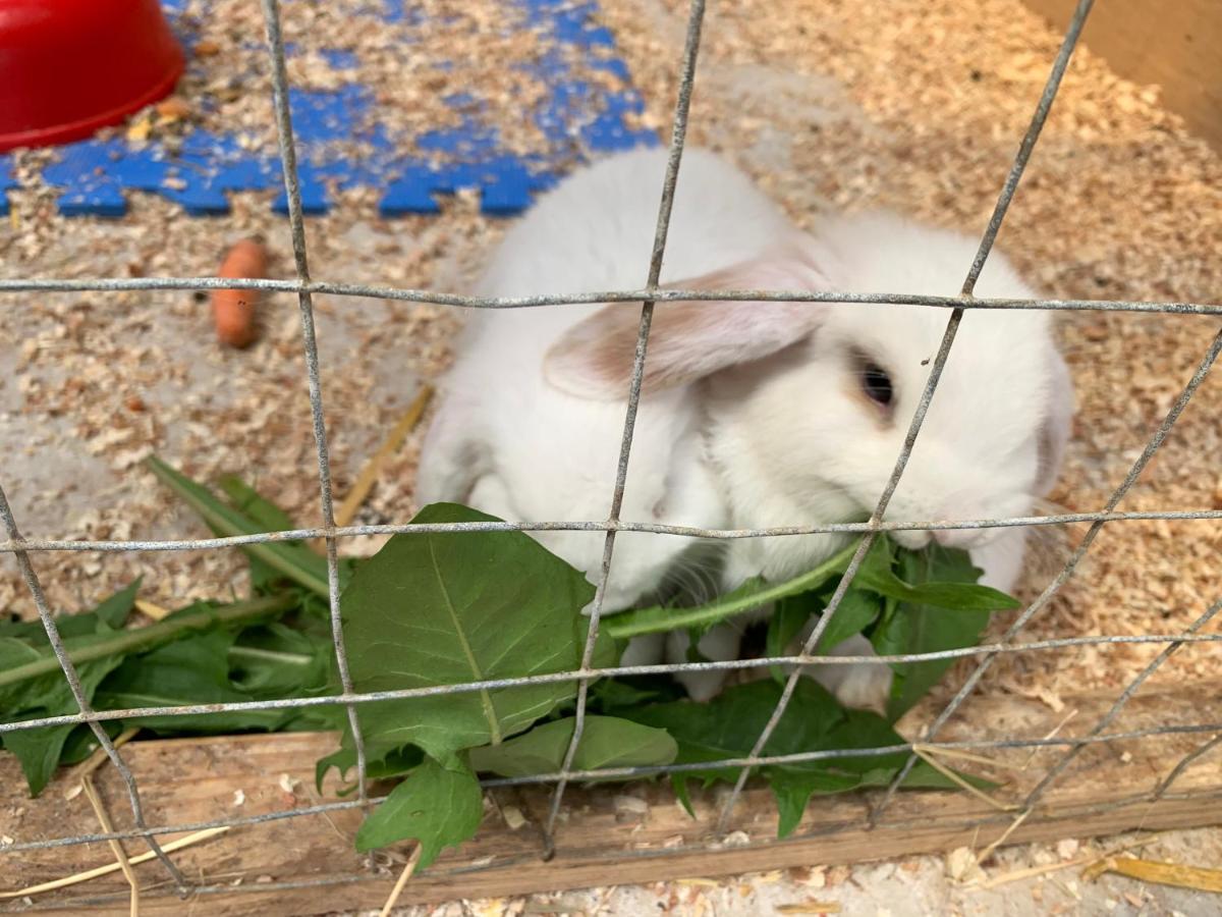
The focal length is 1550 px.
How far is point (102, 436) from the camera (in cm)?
61.9
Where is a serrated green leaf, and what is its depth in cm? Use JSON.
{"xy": [788, 738], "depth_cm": 47.5}
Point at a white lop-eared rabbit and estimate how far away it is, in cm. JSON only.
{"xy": [740, 393], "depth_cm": 48.5}
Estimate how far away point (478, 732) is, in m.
0.404
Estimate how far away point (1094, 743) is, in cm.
49.2
